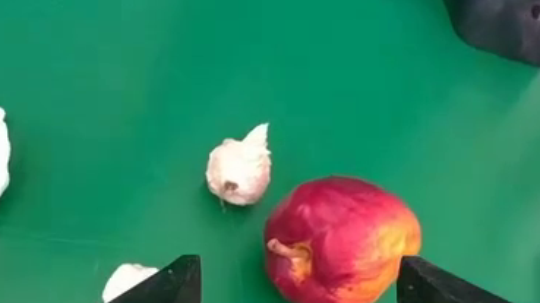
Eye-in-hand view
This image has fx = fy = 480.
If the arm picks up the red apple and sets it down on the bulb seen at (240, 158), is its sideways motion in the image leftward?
Yes.

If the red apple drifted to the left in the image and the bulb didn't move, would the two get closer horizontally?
Yes.

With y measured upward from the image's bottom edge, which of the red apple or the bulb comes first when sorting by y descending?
The bulb.

